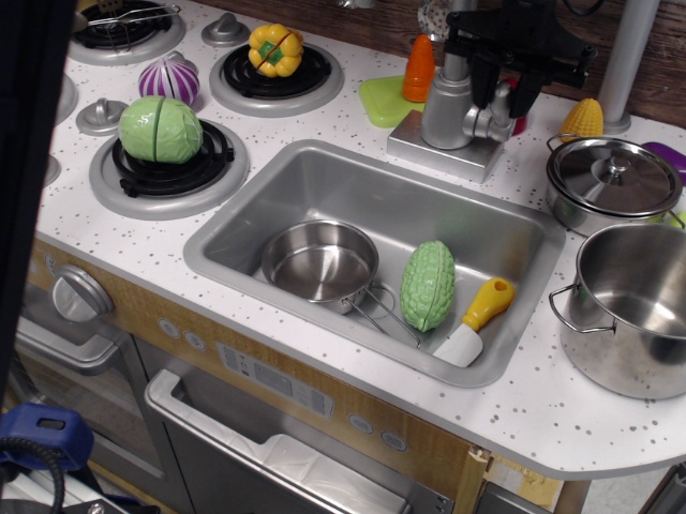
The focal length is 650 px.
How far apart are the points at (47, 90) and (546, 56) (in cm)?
37.5
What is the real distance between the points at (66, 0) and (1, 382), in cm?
10.3
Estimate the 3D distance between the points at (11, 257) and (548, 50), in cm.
37.5
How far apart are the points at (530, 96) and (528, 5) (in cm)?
7.4
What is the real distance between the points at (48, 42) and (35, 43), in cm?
0.3
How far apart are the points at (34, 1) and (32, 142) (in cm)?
3.2
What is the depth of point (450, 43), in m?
0.471
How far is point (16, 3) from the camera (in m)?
0.137
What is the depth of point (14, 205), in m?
0.158
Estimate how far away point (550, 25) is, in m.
0.447
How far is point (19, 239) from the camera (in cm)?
16.3
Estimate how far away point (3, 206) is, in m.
0.156
